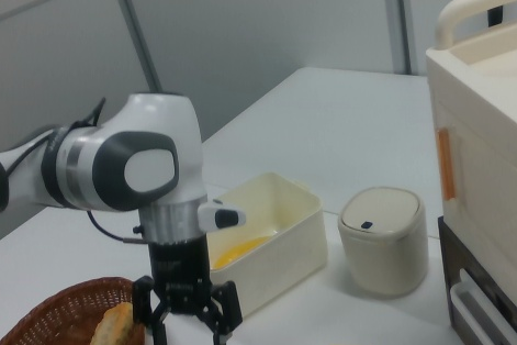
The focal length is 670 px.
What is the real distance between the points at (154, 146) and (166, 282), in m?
0.186
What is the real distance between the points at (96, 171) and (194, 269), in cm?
19.3
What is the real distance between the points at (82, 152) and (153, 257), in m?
0.177
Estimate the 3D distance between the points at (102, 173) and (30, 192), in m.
0.117
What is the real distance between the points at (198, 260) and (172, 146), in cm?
15.3
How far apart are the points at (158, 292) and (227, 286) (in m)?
0.098
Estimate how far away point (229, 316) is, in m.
0.835
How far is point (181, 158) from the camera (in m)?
0.793
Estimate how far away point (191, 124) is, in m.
0.804
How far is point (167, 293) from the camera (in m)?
0.856
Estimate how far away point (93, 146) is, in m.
0.715
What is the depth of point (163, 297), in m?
0.859
